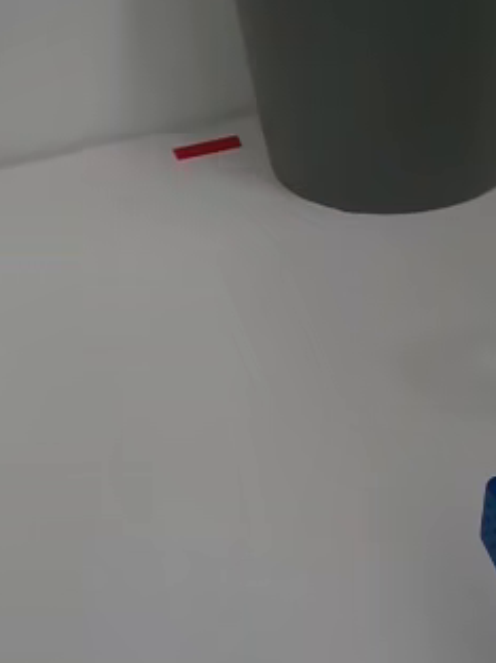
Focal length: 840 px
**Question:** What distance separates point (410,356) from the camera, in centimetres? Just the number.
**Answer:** 39.2

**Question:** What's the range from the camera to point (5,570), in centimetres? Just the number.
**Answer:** 32.1

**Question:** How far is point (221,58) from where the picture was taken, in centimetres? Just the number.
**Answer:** 57.1

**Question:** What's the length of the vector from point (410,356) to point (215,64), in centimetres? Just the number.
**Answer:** 28.6

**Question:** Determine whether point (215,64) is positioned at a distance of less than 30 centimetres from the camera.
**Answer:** no

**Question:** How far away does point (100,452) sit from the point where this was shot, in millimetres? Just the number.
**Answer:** 365

